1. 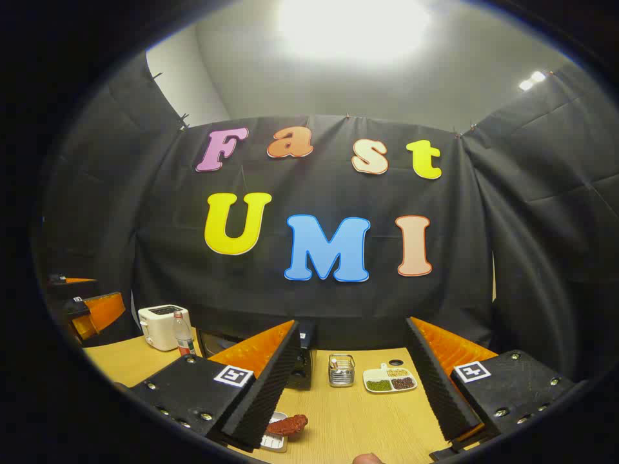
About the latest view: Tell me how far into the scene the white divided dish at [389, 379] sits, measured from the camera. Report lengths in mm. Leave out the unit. 430
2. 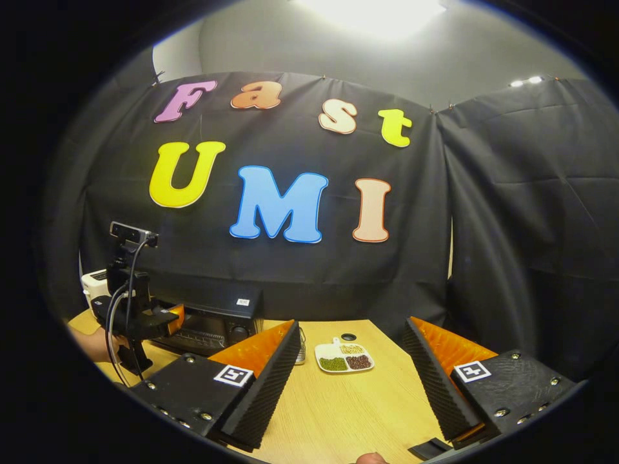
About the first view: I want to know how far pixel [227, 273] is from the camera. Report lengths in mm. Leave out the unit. 886
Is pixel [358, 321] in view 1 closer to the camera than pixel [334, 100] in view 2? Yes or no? Yes.
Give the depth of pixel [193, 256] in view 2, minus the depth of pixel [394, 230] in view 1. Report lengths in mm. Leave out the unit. -145
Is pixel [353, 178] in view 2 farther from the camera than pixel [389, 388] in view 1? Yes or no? Yes.
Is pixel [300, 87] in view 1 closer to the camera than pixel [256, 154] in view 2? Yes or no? No.
